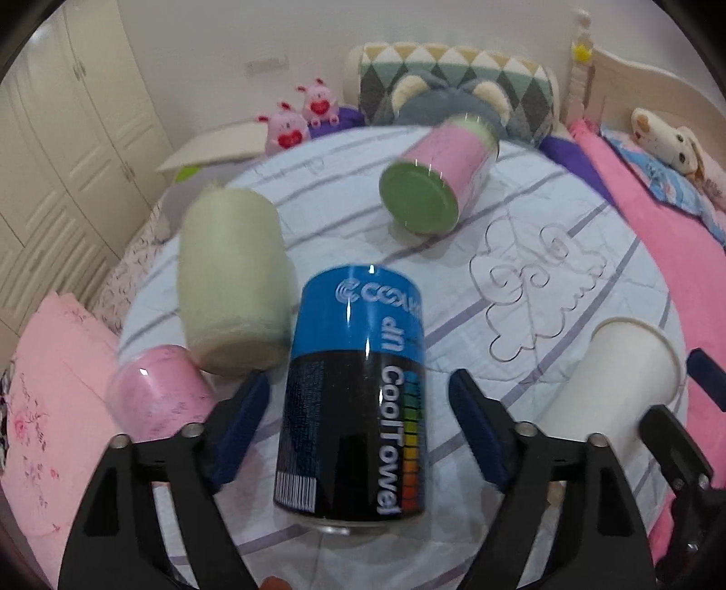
Operator: Which one is deeper in the image, pixel (x=234, y=184) or pixel (x=335, y=98)? Answer in JSON.
Robot: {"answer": "pixel (x=335, y=98)"}
Operator: Is pixel (x=163, y=392) or pixel (x=425, y=230) the nearer one? Answer in JSON.
Robot: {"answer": "pixel (x=163, y=392)"}
Operator: does pixel (x=392, y=463) sit closer to the lens than pixel (x=458, y=243) does
Answer in JSON.
Robot: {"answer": true}
Operator: Tell me the distance from the camera to pixel (x=409, y=159). In centimeters, please. Answer in JSON.
Robot: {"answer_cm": 17.3}
Operator: Measure the straight-line distance from pixel (x=409, y=159) to pixel (x=392, y=463). In centimeters, please. Answer in JSON.
Robot: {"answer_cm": 17.8}
